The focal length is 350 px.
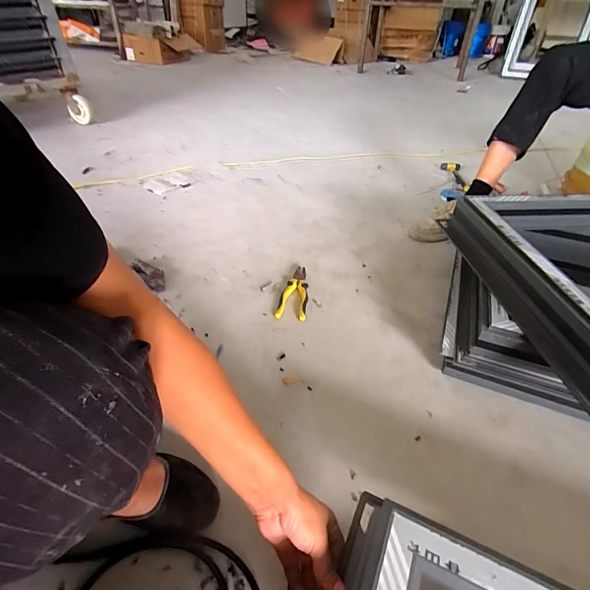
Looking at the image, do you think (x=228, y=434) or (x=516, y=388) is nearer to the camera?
(x=228, y=434)

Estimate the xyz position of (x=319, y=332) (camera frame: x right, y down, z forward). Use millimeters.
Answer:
(53, 81, 778)

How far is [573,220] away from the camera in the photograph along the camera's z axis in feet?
2.725

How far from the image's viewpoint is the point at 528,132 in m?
0.992

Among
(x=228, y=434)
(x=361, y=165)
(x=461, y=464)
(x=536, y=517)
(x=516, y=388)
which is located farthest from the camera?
(x=361, y=165)

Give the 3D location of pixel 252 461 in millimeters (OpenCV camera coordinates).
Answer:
(-45, 176, 374)

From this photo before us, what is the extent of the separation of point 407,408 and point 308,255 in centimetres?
50.7

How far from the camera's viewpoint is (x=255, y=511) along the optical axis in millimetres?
374

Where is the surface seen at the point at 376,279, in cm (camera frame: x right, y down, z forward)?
(21.6, -4.1, 94.0)

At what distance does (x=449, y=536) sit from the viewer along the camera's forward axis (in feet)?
1.152

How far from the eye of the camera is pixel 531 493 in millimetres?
529

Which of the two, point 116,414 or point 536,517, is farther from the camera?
point 536,517

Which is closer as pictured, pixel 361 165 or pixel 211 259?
pixel 211 259

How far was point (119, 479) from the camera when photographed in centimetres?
18.4

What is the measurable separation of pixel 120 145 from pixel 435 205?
4.458 feet

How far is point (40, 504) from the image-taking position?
0.150m

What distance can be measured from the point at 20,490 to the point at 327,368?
23.26 inches

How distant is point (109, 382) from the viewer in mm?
177

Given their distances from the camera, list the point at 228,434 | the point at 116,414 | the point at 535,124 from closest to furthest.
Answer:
the point at 116,414 → the point at 228,434 → the point at 535,124

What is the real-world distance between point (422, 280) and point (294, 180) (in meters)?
0.718

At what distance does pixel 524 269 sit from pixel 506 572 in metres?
0.467

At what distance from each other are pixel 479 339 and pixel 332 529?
14.86 inches

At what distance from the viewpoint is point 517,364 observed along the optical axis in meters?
0.594
